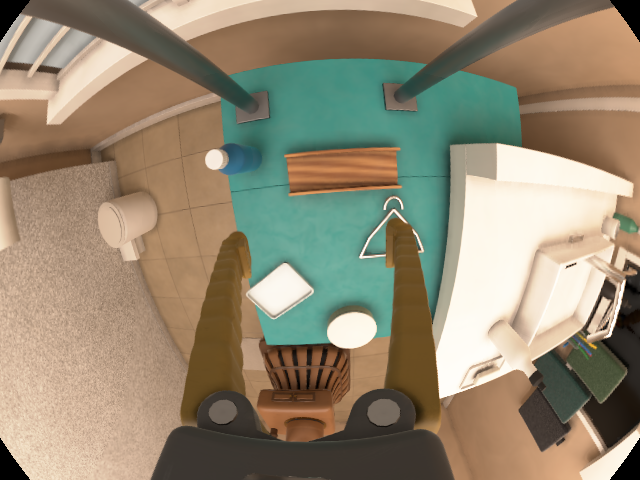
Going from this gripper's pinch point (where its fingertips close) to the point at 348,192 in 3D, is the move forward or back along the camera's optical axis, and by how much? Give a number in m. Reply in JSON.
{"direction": "forward", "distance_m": 0.216}

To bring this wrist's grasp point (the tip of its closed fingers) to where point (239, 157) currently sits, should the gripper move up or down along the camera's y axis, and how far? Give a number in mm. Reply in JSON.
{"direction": "up", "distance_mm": 126}

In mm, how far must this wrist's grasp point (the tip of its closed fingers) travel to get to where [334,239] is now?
253

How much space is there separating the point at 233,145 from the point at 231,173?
0.04 meters

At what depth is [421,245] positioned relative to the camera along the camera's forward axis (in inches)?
18.84

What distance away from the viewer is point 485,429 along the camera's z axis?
112.1 cm

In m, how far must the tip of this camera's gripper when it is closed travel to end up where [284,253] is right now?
0.27

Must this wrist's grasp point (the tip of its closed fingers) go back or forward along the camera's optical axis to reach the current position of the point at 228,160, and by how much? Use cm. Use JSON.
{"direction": "forward", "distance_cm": 5.8}

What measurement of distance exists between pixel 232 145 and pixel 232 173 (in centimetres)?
4.4

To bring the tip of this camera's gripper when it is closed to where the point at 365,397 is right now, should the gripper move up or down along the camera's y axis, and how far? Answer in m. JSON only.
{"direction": "down", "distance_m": 0.042}

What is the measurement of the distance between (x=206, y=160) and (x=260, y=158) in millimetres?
157

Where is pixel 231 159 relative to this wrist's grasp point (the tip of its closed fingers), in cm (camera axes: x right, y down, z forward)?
(-12.5, -11.9, 6.3)

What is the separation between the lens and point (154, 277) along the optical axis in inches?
54.85

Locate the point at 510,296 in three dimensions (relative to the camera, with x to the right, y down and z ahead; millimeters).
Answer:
(524, 155, 455)

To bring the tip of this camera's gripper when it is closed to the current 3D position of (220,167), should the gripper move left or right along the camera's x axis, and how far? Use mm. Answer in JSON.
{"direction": "left", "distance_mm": 131}

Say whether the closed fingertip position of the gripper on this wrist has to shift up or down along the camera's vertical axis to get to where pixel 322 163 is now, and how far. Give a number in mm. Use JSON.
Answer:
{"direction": "up", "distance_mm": 151}

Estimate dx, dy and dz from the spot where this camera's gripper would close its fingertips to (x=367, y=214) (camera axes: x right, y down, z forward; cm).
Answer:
(10.3, -5.6, 23.2)

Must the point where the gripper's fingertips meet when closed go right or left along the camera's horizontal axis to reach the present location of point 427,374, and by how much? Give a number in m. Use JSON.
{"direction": "right", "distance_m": 0.038}

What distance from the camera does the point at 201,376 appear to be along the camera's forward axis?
64 millimetres

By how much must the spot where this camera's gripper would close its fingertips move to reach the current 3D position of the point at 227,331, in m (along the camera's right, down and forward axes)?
(-0.039, 0.039, -0.142)
